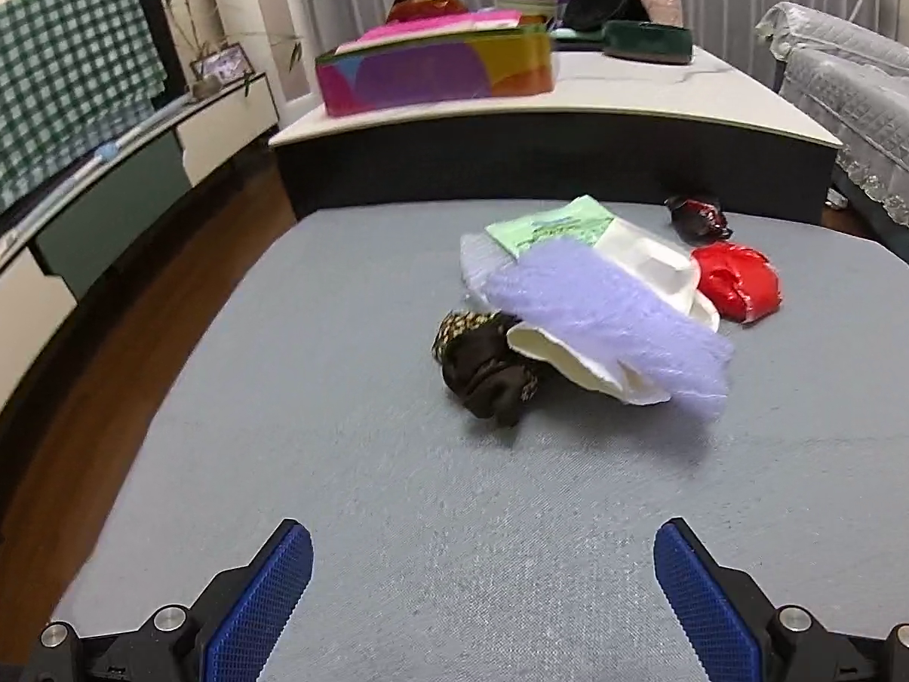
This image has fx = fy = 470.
which of the dark crumpled wrapper located at [484, 364] and the red bag located at [741, 279] does the camera see from farther away
Answer in a sentence.
=> It's the red bag.
Which one's further back, the grey table located at [484, 582] or the TV cabinet located at [118, 210]? Tell me briefly.
=> Probably the TV cabinet.
Work out how far the colourful box located at [434, 72] is from the camera's viewpoint. Tell me briefly.
=> Approximately 36.5 centimeters.
Give me the range from the camera to the black-red wrapper located at [697, 214]. Tell me briefly.
=> About 34.8 centimeters.
Using depth, how far is the grey table located at [484, 582] from the dark crumpled wrapper located at [484, 364]? Tell me briefly.
=> About 11.1 centimeters apart.
camera to the white tray located at [658, 265] distance pls
Tell me briefly.
=> About 27.5 centimeters from the camera.
